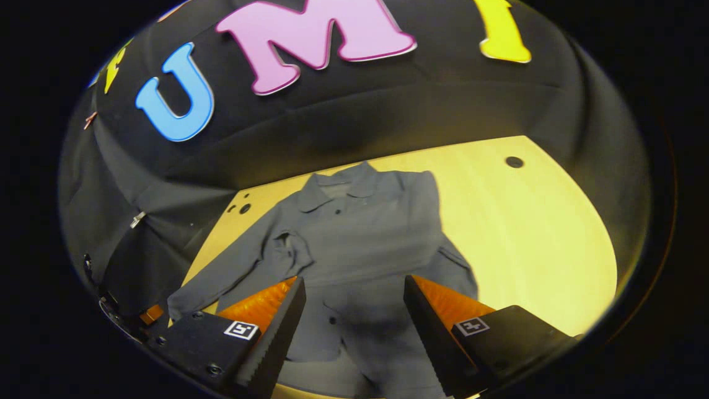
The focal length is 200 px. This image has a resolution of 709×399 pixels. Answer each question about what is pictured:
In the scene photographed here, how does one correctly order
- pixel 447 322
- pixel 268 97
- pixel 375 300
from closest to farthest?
pixel 447 322 → pixel 375 300 → pixel 268 97

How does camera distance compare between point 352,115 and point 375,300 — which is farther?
point 352,115

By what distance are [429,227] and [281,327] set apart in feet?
0.98

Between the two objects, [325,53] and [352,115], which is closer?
[325,53]

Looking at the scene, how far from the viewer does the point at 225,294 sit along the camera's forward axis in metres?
0.36

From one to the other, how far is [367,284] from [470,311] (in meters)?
0.23

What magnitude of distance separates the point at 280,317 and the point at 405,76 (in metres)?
0.48

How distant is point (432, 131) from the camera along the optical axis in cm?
48.4

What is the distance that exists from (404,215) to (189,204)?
91.7 cm

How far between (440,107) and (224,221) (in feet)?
2.59

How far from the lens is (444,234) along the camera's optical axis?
319 millimetres

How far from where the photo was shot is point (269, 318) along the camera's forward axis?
8.2 centimetres

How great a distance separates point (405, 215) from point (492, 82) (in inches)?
17.19

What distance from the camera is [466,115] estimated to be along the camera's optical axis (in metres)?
0.42

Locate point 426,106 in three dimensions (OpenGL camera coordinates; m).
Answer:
(0.177, 0.254, -0.409)

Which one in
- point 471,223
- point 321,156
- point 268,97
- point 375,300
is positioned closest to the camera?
point 375,300

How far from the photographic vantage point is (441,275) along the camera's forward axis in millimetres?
261

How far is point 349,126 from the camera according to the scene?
474 millimetres

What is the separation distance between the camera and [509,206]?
0.30 metres

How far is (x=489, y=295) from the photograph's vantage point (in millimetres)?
205

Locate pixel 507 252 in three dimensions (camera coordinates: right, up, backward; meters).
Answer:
(0.250, -0.099, -0.242)

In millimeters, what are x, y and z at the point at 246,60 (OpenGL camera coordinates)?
(-240, 352, -287)

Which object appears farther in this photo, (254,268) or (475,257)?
(254,268)
